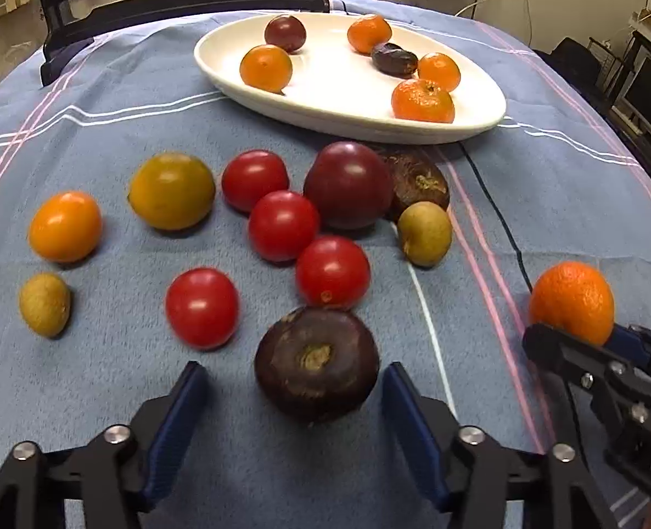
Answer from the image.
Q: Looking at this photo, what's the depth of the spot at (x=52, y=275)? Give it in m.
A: ~0.110 m
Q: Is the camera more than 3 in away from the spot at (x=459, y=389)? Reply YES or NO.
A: YES
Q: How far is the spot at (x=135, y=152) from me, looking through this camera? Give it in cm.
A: ~18.0 cm
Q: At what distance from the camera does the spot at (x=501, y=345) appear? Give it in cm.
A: ~14.1 cm
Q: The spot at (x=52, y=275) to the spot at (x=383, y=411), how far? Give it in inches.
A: ~5.8 in
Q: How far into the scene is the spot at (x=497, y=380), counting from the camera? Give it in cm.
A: ~13.1 cm
